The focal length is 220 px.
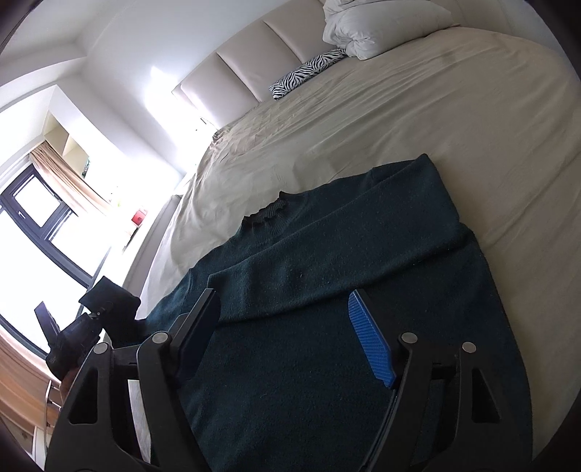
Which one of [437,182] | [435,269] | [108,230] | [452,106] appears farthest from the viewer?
[108,230]

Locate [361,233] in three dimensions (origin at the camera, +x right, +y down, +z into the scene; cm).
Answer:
(9.0, 0.2, 25.2)

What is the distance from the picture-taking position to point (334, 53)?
1082 millimetres

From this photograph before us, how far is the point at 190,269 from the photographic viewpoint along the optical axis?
451 millimetres

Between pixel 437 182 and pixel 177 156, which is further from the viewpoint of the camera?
pixel 177 156

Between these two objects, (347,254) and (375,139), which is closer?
(347,254)

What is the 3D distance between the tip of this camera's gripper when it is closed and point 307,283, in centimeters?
13.3

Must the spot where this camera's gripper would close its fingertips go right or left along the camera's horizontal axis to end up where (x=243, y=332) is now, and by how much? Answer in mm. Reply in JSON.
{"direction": "left", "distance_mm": 55}

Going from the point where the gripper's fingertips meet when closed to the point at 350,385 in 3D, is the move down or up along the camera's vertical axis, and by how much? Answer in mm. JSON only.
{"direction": "down", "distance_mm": 95}

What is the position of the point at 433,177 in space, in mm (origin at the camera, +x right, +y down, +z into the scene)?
(183, -67, 225)

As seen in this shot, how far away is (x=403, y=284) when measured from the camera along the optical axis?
0.597ft

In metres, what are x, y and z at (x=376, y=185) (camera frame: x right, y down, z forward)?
(0.126, -0.063, 0.283)

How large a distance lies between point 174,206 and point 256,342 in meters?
1.877

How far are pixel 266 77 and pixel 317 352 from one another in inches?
70.20

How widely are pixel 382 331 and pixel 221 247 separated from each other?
1.316 ft

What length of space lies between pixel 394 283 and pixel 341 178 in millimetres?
204

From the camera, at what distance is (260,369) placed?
21.7 centimetres

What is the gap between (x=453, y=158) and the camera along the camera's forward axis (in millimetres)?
221

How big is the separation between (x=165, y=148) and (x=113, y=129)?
0.613 meters

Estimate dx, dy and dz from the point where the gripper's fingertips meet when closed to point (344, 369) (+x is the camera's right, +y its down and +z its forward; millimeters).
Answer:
(52, 85, 37)

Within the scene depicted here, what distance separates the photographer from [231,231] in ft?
1.531

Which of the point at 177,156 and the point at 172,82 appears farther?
the point at 177,156

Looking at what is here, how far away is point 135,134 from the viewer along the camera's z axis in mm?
1722

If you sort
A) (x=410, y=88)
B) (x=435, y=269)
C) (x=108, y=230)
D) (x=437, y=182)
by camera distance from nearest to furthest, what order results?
(x=435, y=269)
(x=437, y=182)
(x=410, y=88)
(x=108, y=230)

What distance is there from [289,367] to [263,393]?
4.3 centimetres

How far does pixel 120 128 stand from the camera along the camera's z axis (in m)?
1.563

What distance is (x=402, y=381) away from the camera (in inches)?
1.96
